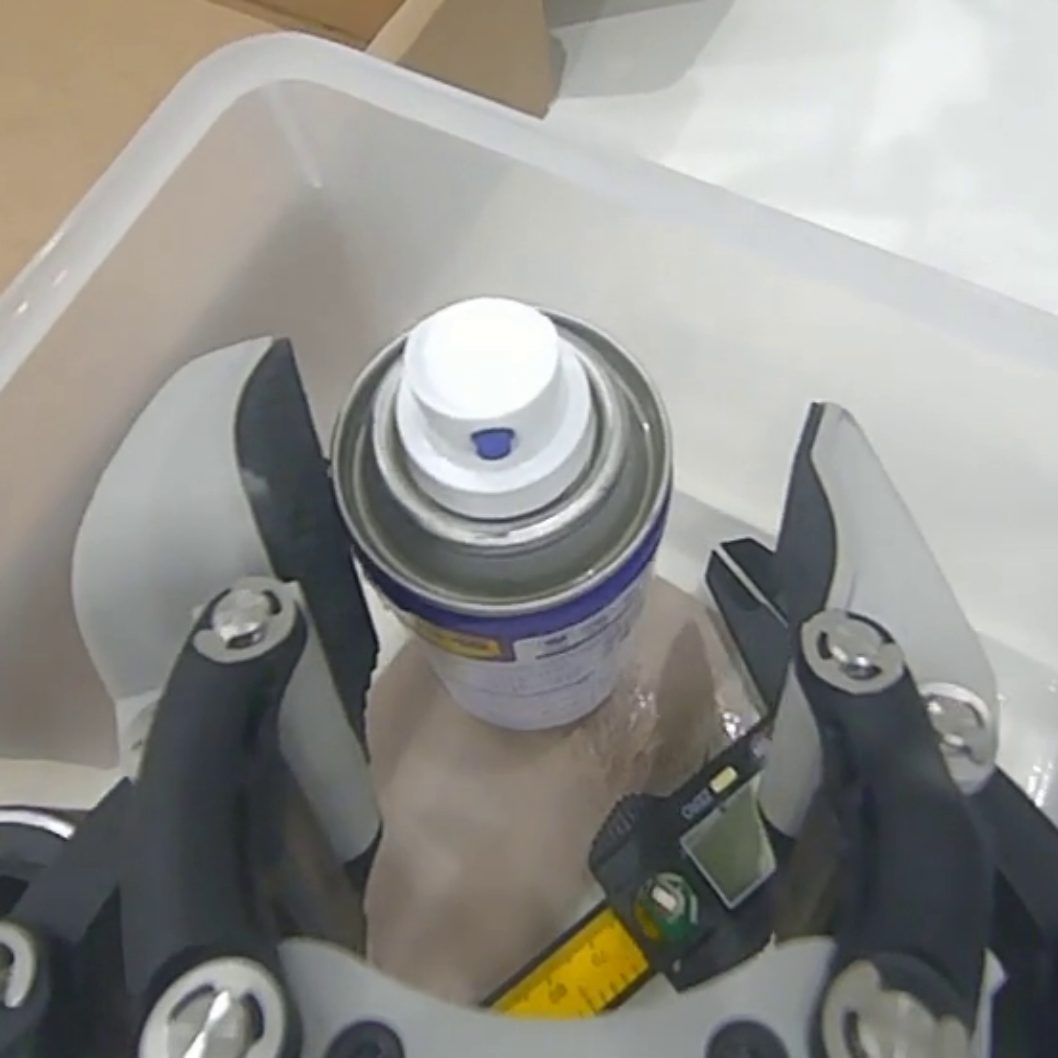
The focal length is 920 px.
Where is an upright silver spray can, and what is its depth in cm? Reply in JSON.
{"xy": [516, 614], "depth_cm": 11.0}
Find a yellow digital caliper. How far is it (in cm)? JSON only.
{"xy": [685, 863], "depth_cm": 16.7}
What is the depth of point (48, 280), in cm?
13.4
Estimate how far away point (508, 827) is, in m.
0.185
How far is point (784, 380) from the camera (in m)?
0.153
